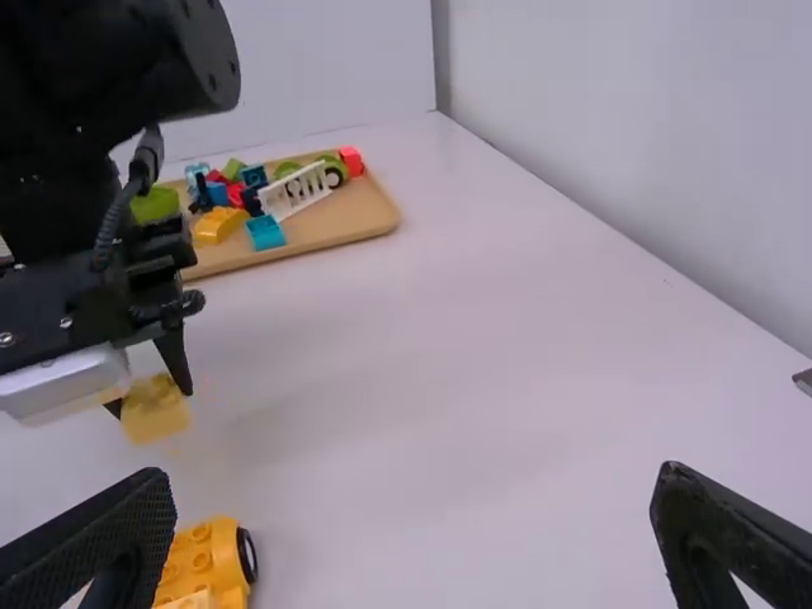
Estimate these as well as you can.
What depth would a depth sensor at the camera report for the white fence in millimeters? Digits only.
590
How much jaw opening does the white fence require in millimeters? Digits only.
41
